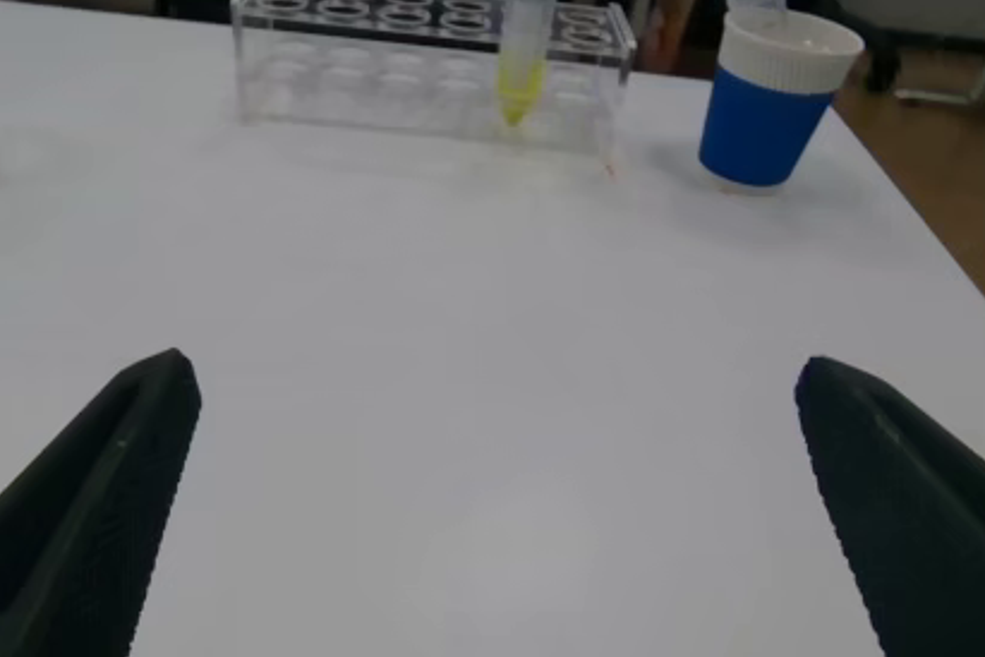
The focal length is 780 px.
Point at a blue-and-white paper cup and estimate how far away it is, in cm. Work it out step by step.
Position in the image: (789, 53)
Edge pixels: (711, 87), (824, 109)
Span in pixels = √((824 − 711)² + (109 − 87)²) = 115 px
True span ≈ 6.5 cm
Distance from the camera = focal length × true span ÷ span in pixels = 780 × 6.5 ÷ 115 = 44.1 cm
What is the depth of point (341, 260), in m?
0.397
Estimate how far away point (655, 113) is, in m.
0.568
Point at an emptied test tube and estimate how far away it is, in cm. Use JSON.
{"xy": [533, 22], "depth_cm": 45.0}
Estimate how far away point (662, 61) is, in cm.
129.5
